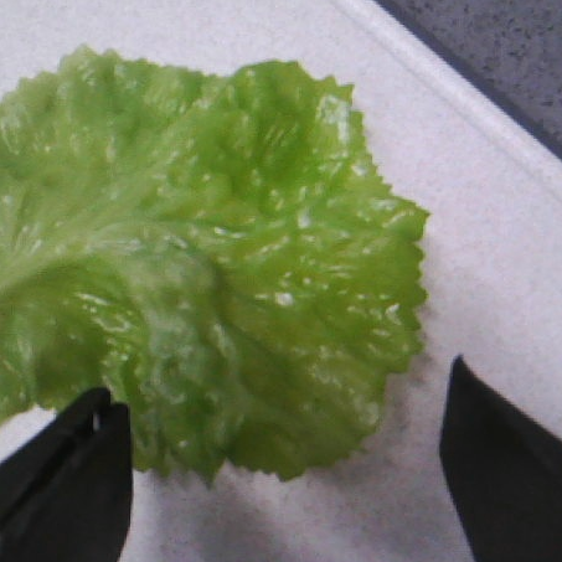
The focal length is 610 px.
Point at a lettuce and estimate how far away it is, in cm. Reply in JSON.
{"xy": [189, 241], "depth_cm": 13.8}
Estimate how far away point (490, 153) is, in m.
0.18
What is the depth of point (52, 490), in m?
0.08
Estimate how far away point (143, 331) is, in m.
0.14
